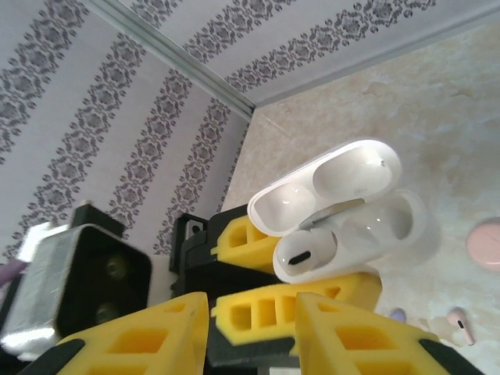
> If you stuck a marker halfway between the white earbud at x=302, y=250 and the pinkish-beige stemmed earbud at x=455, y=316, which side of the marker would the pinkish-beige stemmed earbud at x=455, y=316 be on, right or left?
Right
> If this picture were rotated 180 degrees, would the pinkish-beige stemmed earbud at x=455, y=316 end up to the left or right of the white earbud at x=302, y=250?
Left
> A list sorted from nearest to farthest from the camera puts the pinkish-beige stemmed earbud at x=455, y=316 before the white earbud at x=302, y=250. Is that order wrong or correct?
Wrong
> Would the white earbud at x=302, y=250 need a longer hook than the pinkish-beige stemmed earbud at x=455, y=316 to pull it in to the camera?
No
